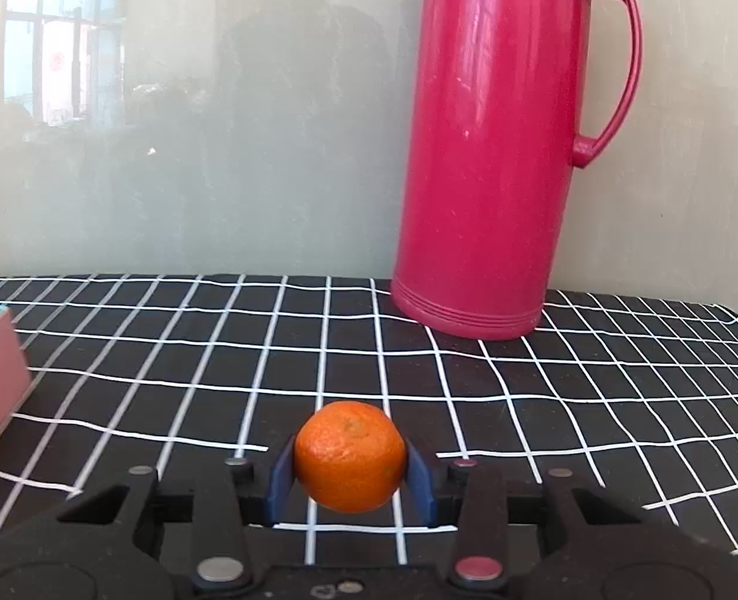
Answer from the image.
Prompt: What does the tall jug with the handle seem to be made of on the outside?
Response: Shiny plastic

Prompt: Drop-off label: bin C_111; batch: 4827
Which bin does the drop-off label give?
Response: Bin C_111

Prompt: the depth at the black checked tablecloth near (597,388)? A rough figure will do. Say it as you would aloud.
Response: twenty-eight centimetres

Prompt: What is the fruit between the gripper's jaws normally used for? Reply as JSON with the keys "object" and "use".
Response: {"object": "orange citrus fruit", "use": "eating"}

Prompt: what is distance of the small orange tangerine near (350,456) to the camera
A rough figure will do. Say it as you would aloud.
Response: eleven centimetres

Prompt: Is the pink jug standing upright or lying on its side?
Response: The pink jug is standing upright.

Prompt: Estimate how far from the lens the tall pink thermos jug near (503,141) is. A rough figure will do. Say it as you would aloud.
Response: twenty-seven centimetres

